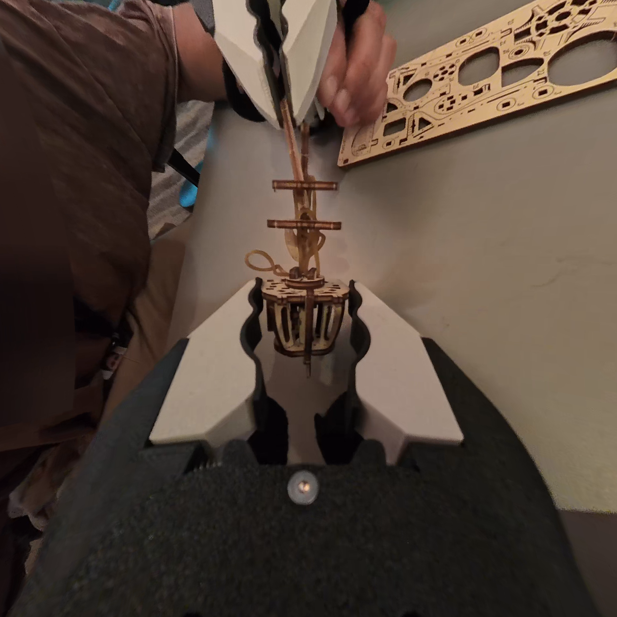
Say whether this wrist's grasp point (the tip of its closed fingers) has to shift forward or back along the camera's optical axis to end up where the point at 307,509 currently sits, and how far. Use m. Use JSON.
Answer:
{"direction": "back", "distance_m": 0.106}

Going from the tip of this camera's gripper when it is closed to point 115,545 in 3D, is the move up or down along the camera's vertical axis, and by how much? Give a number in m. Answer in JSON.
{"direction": "down", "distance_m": 0.054}

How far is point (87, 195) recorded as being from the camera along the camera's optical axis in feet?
1.01

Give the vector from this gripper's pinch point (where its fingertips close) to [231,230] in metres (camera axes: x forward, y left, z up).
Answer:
(0.131, 0.083, 0.070)

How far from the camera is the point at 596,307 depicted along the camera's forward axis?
11.5 centimetres

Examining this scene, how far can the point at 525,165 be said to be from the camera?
14.8 cm

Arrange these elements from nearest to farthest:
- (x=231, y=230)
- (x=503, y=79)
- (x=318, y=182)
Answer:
(x=318, y=182)
(x=503, y=79)
(x=231, y=230)

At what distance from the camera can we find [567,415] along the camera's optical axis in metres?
0.11

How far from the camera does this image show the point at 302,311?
0.13 m

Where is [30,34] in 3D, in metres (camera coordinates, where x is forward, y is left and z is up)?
(0.260, 0.279, 0.275)

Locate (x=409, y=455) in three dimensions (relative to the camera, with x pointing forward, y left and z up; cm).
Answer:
(6.1, -2.4, -3.5)

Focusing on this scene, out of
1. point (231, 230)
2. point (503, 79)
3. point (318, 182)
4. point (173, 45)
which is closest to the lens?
point (318, 182)

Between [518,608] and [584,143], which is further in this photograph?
[584,143]

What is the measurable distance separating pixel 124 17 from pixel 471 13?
0.41 metres

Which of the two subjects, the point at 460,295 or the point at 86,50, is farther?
the point at 86,50

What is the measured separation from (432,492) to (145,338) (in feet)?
1.52

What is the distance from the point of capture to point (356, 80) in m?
0.15

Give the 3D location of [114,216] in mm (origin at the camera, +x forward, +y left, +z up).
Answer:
(340, 255, 122)

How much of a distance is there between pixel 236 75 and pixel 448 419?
17.0cm

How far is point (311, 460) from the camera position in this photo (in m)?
0.16

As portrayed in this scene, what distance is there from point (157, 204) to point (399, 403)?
256.0cm

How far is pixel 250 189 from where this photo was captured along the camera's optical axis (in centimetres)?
28.8

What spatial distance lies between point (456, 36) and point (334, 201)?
15.6 cm

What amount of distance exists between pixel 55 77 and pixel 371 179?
0.35m

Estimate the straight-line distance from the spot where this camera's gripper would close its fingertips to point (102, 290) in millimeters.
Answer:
333

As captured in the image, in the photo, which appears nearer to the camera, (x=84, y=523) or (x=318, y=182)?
(x=84, y=523)

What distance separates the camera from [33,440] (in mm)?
257
